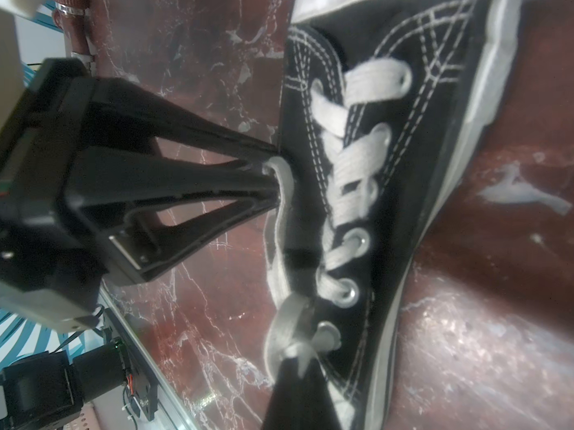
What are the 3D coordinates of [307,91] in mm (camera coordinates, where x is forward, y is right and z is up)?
(113, 8, 48)

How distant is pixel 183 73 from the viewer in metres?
0.240

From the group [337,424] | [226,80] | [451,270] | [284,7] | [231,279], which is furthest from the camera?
[231,279]

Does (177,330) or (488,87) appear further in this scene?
(177,330)

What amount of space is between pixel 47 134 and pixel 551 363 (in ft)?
0.656

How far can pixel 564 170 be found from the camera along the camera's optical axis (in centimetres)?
8.8

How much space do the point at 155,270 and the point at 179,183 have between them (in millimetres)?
50

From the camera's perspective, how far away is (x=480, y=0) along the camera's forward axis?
7.2 cm

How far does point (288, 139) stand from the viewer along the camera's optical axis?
13.2cm

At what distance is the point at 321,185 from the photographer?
0.396 ft

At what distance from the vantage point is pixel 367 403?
0.105m

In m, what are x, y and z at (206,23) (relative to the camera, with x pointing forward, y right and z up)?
(0.207, -0.059, 0.133)

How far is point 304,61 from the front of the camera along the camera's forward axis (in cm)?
11.0

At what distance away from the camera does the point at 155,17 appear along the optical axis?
0.258 metres

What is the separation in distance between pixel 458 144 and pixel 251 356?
0.683 ft

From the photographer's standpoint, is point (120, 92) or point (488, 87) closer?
point (488, 87)

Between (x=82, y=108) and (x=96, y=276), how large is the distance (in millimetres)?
67

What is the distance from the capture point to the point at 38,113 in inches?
4.43

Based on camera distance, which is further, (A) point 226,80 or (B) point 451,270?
(A) point 226,80

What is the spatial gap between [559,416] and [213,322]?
0.238 m

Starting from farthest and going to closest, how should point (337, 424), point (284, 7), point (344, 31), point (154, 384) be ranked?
point (154, 384), point (284, 7), point (344, 31), point (337, 424)

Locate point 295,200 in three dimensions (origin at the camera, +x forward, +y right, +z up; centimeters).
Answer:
(13.5, 0.4, 0.7)
